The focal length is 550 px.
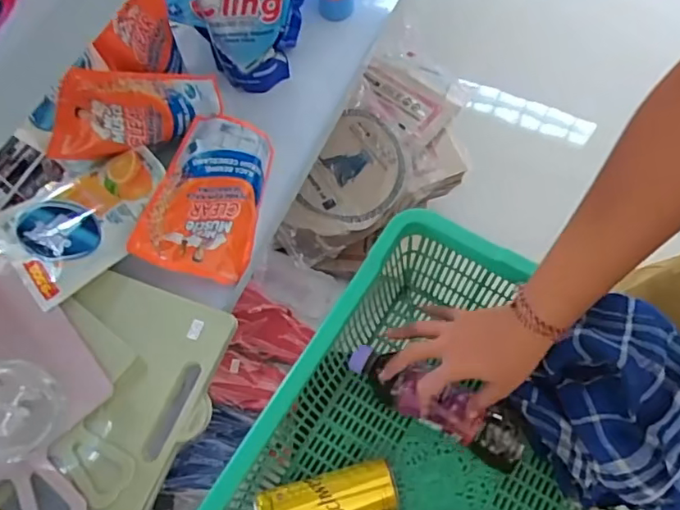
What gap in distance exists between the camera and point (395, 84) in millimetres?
1088

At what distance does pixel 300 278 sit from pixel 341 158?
0.770 ft

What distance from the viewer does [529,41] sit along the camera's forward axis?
1.631 m

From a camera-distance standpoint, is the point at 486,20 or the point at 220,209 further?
the point at 486,20

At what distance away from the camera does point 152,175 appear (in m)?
0.643

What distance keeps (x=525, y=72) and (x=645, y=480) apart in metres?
1.468

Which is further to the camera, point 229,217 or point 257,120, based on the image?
point 257,120

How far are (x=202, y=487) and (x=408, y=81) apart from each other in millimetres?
817

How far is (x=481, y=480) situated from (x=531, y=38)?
1433 mm

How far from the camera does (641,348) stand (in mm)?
477

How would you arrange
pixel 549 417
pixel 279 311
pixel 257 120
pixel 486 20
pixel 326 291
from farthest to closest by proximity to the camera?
pixel 486 20
pixel 326 291
pixel 279 311
pixel 257 120
pixel 549 417

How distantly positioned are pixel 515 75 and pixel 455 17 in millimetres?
274

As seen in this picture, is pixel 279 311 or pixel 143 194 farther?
pixel 279 311

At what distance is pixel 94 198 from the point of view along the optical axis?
634mm

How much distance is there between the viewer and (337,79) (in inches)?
33.82

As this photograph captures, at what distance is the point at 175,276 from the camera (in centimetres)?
61.9

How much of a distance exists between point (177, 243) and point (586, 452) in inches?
18.34

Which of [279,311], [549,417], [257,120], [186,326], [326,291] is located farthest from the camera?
[326,291]

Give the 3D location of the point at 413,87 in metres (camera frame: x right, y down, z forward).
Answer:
(0.144, -0.331, 1.092)

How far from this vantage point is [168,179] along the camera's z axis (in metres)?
0.641

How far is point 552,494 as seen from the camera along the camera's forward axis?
55.5 centimetres

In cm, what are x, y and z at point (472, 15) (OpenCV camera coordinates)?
(37.5, -67.9, 157.0)

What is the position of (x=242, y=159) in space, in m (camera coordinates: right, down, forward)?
(-0.117, -0.114, 0.661)
